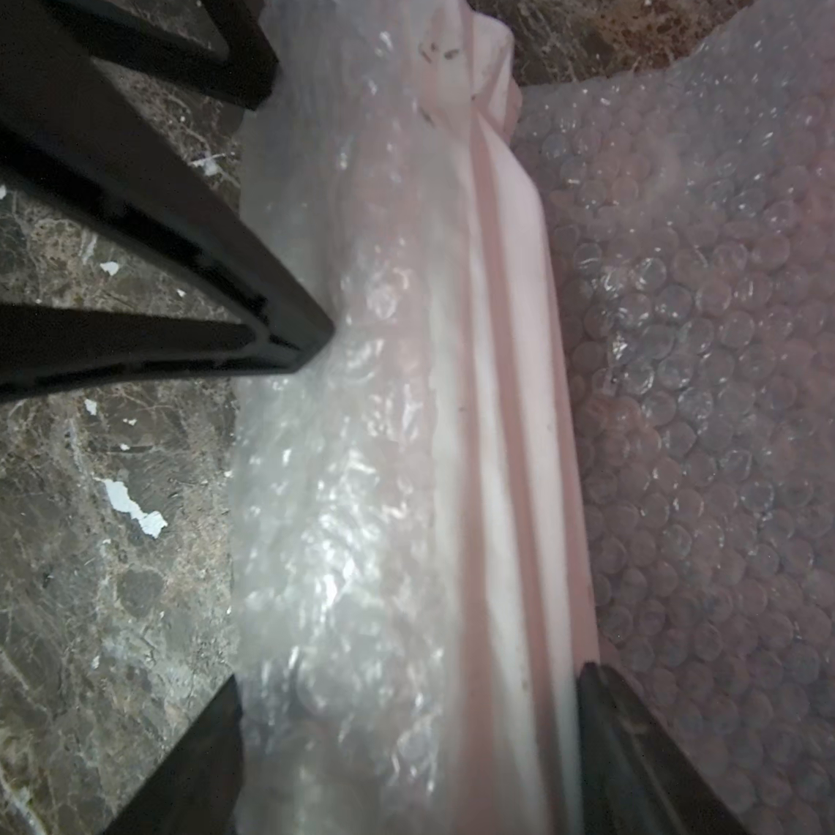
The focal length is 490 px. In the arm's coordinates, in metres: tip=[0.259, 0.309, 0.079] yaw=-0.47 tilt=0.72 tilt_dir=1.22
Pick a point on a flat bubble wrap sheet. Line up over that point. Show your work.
Flat bubble wrap sheet: pixel (821, 460)
Spot straight below the gripper: (417, 697)
Gap right in the image ~ 0.120 m
Gap up in the image ~ 0.052 m
Image right, in the arm's axes = (cos(yaw), sin(yaw)) = (cos(-0.47), sin(-0.47)) = (0.892, -0.453)
Image up, in the arm's axes = (-sin(yaw), cos(yaw)) = (0.453, 0.892)
Move = gap right * image right + gap up * image up = 0.120 * (0.892, -0.453) + 0.052 * (0.453, 0.892) = (0.131, -0.008) m
New position = tip + move = (0.259, 0.309) + (0.131, -0.008) = (0.390, 0.301) m
Distance to move = sqrt(0.131**2 + (-0.008)**2) = 0.131 m
Lined up before the move (within 0.02 m)? 0.131 >= 0.02, so no
